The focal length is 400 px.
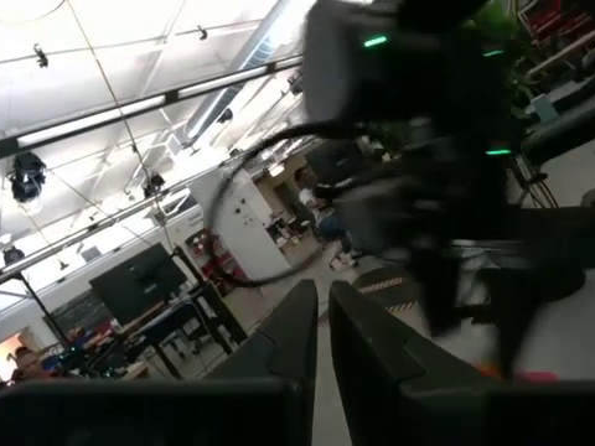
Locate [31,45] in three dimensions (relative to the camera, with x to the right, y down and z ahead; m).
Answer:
(-1.905, -1.274, 2.801)

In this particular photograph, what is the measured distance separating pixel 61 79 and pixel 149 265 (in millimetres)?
1741

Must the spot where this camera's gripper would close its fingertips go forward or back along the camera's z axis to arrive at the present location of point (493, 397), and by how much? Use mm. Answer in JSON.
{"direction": "back", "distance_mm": 74}

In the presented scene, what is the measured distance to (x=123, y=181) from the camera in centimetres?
518.5

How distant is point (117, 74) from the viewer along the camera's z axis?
3.695m

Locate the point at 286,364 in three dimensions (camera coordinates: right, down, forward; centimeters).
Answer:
(-0.2, 2.2, 6.2)

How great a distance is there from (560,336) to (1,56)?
3487 mm

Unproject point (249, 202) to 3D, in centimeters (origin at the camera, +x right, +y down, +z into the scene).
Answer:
(-64.7, -27.4, 539.9)

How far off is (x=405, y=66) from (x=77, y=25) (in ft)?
11.486

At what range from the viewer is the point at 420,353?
2.63 inches

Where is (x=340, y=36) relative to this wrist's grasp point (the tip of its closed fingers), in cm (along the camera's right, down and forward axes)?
(1.5, -11.5, 9.4)

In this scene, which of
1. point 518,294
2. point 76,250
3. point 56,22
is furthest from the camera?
point 76,250

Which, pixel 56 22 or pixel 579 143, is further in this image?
pixel 56 22

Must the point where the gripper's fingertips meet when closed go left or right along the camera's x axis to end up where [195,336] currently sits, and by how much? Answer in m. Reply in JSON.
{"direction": "left", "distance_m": 0.989}

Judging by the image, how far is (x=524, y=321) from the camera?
22.9 centimetres

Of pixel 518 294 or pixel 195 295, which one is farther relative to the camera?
pixel 195 295

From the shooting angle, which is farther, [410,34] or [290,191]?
[290,191]

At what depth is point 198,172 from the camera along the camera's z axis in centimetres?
526.5

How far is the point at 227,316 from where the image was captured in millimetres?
3441

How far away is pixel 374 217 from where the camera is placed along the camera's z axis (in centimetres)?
22.0

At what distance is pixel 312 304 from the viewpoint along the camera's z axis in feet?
0.292

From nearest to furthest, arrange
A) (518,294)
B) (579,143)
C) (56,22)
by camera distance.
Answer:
1. (518,294)
2. (579,143)
3. (56,22)

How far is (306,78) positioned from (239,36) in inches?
186.13

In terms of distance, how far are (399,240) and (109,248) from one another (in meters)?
5.256

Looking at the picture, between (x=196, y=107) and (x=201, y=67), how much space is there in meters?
0.591

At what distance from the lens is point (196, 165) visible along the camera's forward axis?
526.1cm

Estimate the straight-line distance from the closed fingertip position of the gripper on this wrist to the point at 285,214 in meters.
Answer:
5.349
